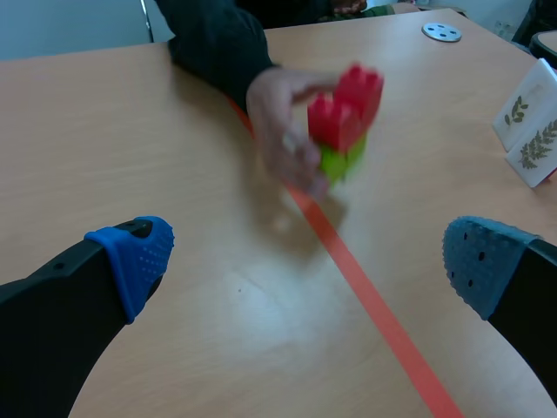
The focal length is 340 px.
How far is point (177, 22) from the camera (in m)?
0.432
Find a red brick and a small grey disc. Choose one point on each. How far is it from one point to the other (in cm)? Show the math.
Red brick: pixel (347, 108), depth ≈ 26.3 cm
Small grey disc: pixel (441, 32), depth ≈ 58.9 cm
Gap in the image plane ≈ 32.9 cm
Depth gap = 58.9 − 26.3 = 32.6 cm
Total distance = √(gap in the image plane² + depth gap²) = √(32.9² + 32.6²) = 46.3 cm
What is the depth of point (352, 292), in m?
0.289
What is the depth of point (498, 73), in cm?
53.1
